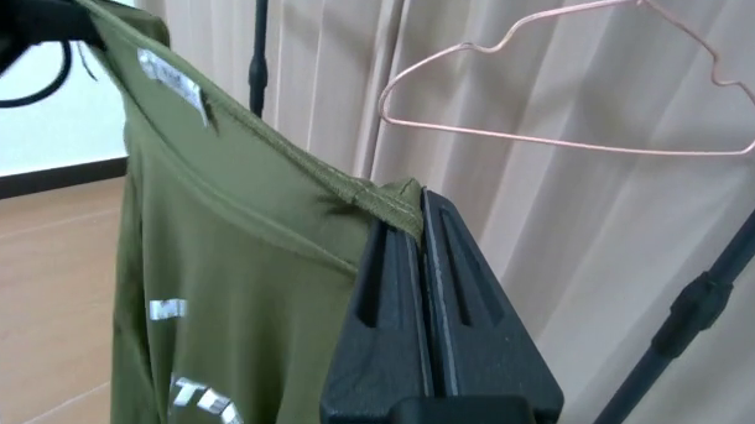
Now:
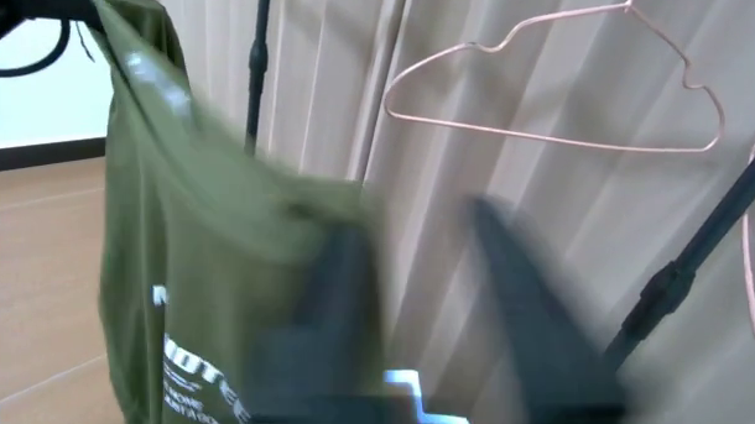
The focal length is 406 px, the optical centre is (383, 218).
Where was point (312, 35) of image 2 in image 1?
[311, 46]
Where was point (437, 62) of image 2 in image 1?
[435, 65]
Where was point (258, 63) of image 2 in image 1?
[257, 79]
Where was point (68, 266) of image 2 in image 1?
[77, 289]
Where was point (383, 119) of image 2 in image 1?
[385, 129]
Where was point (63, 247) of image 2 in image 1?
[73, 270]
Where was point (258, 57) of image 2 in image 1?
[257, 73]
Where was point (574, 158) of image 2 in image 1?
[588, 161]
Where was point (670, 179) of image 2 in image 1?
[694, 180]
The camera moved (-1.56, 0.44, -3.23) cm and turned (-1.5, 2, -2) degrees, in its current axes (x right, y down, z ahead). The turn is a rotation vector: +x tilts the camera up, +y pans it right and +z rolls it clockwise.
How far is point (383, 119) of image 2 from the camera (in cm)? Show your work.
In image 1: (385, 129)
Lens distortion: small
Without the rotation = (385, 129) rotated by (1.5, -2, 2) degrees = (374, 118)
Shift in x = 374 − 383 = -9 px, too small to triangulate
Depth by eye ≈ 82.7 cm
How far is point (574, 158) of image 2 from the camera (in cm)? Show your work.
In image 1: (588, 161)
Lens distortion: small
Without the rotation = (588, 161) rotated by (1.5, -2, 2) degrees = (573, 158)
Shift in x = 573 − 574 = -1 px, too small to triangulate
Depth by eye ≈ 66.0 cm
